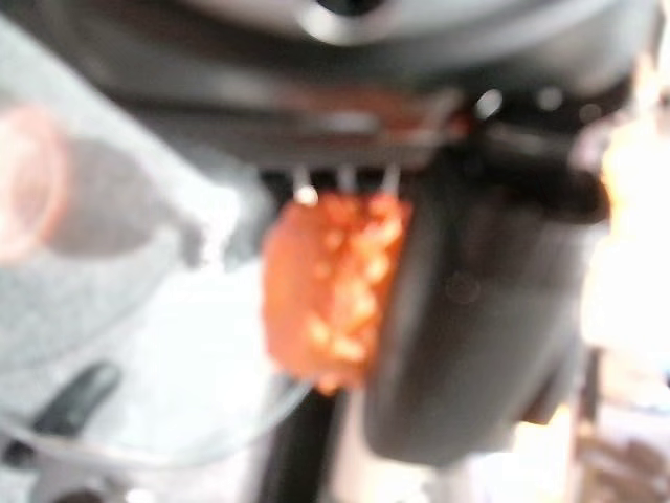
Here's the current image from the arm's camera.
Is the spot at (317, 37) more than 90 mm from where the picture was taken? Nope
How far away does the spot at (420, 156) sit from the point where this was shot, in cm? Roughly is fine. 7 cm
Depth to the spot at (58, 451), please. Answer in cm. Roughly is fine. 26 cm
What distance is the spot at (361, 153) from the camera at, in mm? 74 mm
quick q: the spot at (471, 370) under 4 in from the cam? Yep
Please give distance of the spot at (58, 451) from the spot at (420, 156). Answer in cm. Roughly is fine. 37 cm
